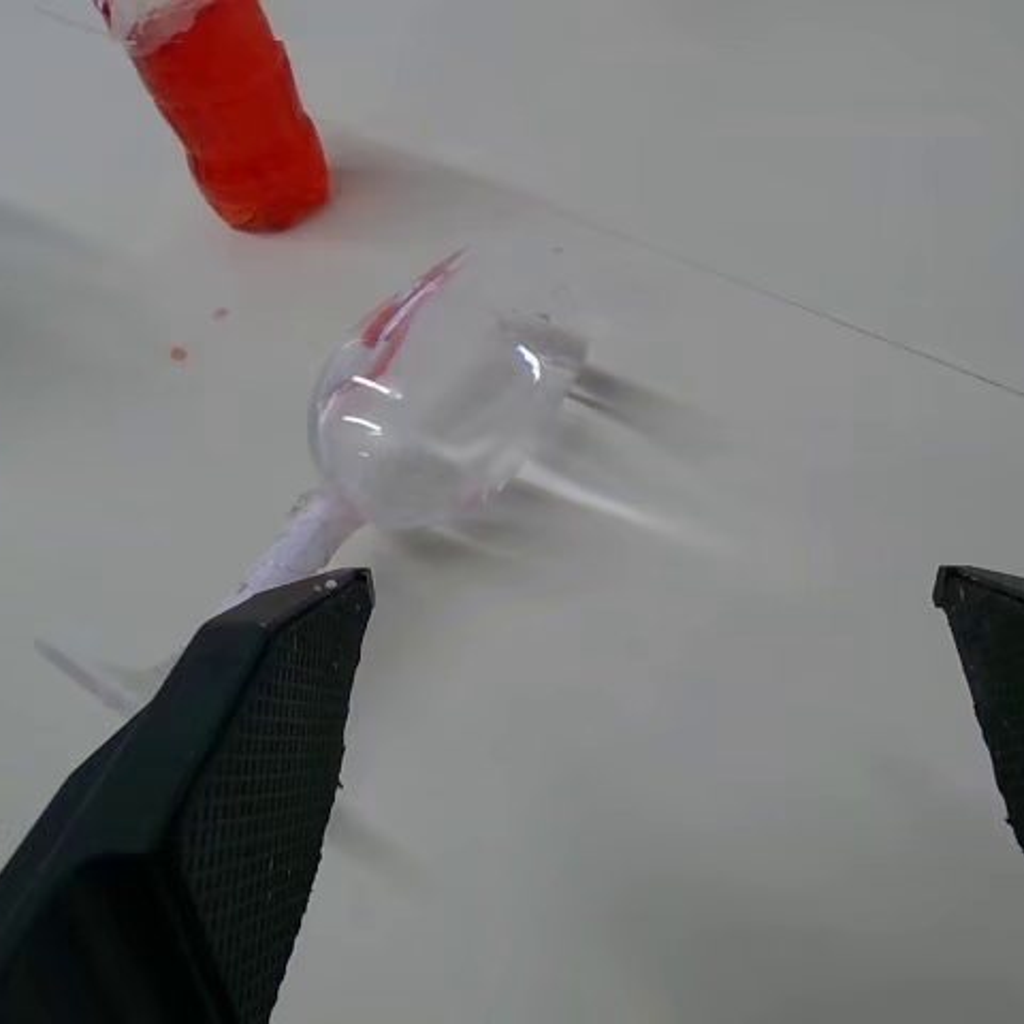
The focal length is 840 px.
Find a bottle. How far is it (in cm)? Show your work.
Location: (212, 65)
Endpoints: (172, 126), (287, 61)
Size in the image = √((287 - 172)² + (126 - 61)²) = 132 px
Actual size ≈ 5.6 cm
Depth = focal length · actual size / size in the image = 840 · 5.6 / 132 = 35.6 cm
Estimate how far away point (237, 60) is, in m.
0.340
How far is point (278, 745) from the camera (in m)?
0.073
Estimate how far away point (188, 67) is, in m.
0.332
